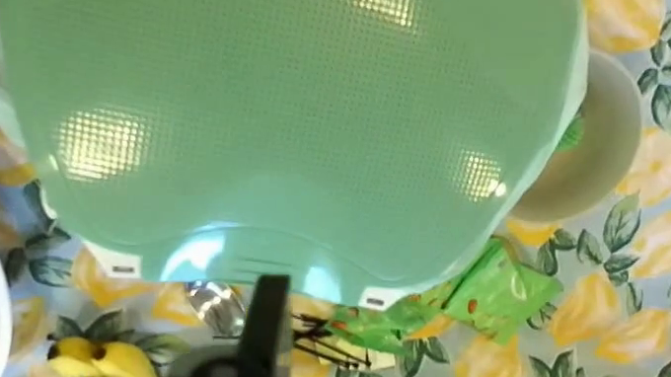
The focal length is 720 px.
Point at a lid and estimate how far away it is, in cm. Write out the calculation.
Pixel: (293, 28)
Edges: (10, 85), (583, 85)
Span in the image = 583 − 10 = 573 px
True span ≈ 28.0 cm
Depth = focal length × true span ÷ span in the image = 720 × 28.0 ÷ 573 = 35.2 cm
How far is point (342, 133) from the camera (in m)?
0.35
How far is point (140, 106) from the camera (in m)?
0.33
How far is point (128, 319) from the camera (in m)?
0.65
